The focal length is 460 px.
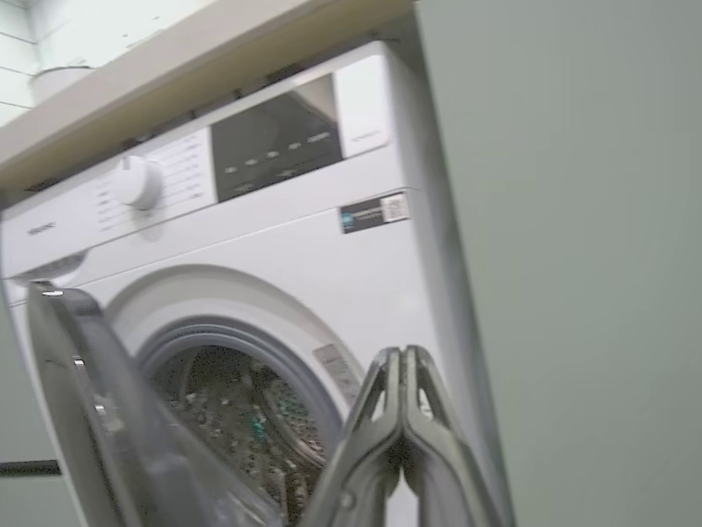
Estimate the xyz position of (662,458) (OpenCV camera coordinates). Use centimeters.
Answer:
(27.7, 17.2, 35.4)

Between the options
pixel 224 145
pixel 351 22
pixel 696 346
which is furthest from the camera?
pixel 224 145

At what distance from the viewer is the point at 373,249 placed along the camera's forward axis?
0.43m

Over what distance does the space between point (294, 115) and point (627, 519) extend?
1.621ft

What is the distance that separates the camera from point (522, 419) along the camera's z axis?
0.40m

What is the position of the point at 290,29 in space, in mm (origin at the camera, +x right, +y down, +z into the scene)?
(-49, -195, 416)

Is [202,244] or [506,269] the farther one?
[202,244]

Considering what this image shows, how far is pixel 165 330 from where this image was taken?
55.7cm

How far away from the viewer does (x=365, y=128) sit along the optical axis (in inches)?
16.77

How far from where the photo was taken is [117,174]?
1.785ft

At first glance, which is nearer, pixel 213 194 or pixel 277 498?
pixel 213 194

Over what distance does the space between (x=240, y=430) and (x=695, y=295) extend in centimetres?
51.2

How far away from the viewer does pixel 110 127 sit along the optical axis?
0.52m

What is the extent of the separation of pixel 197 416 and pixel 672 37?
0.63 m

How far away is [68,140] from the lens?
520 mm

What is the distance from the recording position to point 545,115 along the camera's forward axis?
1.230 ft

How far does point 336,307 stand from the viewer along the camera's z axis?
17.80 inches

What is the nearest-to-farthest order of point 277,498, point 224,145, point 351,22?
point 351,22
point 224,145
point 277,498

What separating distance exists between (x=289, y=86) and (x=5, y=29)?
1.52 meters

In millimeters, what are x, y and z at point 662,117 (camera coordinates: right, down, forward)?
(242, -115, 341)

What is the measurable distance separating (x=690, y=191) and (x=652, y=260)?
0.195 ft

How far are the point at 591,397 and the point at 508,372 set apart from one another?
0.08 metres

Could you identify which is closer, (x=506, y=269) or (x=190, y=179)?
(x=506, y=269)
